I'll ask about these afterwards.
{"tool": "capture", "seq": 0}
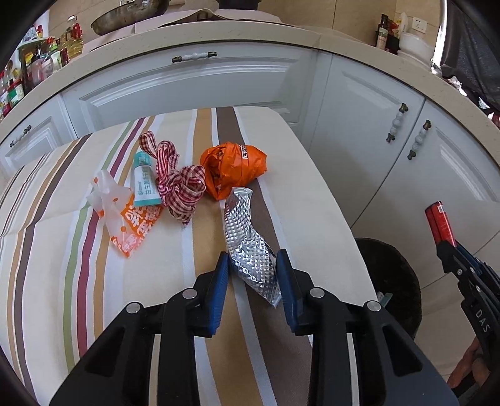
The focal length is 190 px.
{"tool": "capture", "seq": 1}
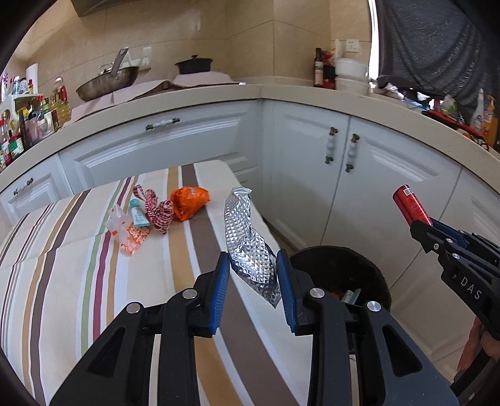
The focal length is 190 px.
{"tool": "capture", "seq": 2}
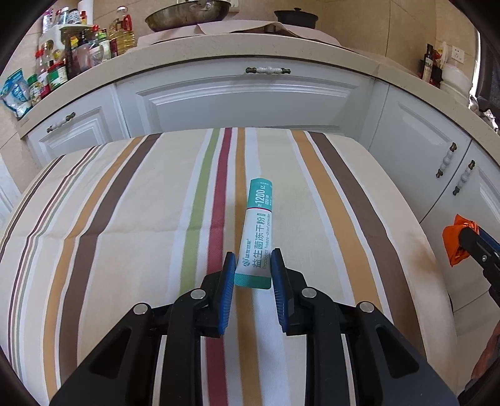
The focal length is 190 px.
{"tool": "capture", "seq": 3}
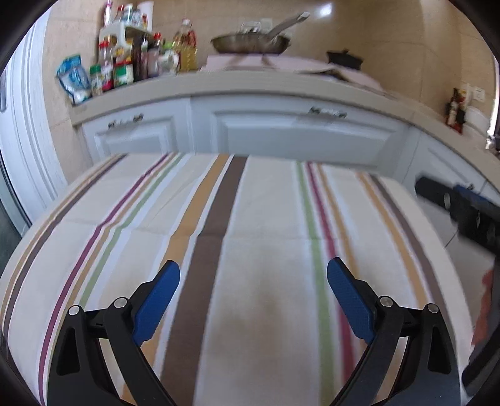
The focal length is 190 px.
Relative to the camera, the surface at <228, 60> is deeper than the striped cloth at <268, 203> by 22.6cm.
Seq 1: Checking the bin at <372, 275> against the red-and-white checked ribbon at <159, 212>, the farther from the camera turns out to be the bin.
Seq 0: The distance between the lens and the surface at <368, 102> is 40.7cm.
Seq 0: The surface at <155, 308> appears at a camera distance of 7.3cm.
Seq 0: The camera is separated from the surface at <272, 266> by 11.4cm.
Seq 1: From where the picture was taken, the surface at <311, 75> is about 82.5cm away.
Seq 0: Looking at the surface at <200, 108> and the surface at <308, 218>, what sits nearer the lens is the surface at <308, 218>.
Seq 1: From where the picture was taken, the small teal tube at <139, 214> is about 25.4cm away.
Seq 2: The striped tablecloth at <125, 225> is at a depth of 16.0cm.
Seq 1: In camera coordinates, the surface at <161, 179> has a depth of 37.1cm.
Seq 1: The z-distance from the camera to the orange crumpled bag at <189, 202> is 25.2cm.
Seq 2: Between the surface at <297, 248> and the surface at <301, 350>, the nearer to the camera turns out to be the surface at <301, 350>.
